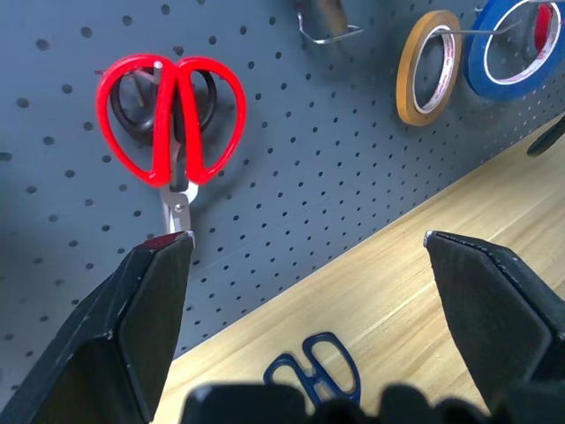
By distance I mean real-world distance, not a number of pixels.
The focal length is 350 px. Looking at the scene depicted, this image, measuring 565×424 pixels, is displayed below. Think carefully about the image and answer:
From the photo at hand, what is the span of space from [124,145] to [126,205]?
0.158 ft

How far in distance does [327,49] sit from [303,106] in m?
0.05

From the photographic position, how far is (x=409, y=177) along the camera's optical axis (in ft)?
1.34

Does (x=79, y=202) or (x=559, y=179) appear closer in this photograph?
(x=79, y=202)

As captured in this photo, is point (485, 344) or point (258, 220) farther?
point (258, 220)

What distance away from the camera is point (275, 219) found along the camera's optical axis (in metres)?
0.33

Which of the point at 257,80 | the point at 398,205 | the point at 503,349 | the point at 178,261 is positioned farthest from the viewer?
the point at 398,205

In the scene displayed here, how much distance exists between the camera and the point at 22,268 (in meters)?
0.24

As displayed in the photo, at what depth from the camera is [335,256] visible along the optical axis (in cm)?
41.2

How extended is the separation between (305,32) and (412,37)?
4.25 inches

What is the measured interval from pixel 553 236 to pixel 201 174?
0.40 meters

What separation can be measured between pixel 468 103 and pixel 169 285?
16.61 inches

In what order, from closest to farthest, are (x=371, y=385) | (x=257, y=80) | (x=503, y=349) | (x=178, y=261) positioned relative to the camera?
(x=503, y=349)
(x=178, y=261)
(x=257, y=80)
(x=371, y=385)

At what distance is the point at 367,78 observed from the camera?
0.30 m

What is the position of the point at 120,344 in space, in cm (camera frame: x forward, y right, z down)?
(6.3, -2.9, 2.3)

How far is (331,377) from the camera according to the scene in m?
0.32

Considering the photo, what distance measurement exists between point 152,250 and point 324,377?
287mm

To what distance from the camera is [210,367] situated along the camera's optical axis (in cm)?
34.9

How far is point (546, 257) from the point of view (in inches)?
14.66

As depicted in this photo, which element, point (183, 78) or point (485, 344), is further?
point (183, 78)

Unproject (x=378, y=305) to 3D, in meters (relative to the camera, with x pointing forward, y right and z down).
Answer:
(0.364, 0.101, 0.093)

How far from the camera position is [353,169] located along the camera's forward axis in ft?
1.15

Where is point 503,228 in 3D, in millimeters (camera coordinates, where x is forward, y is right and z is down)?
(410, 264, 15)
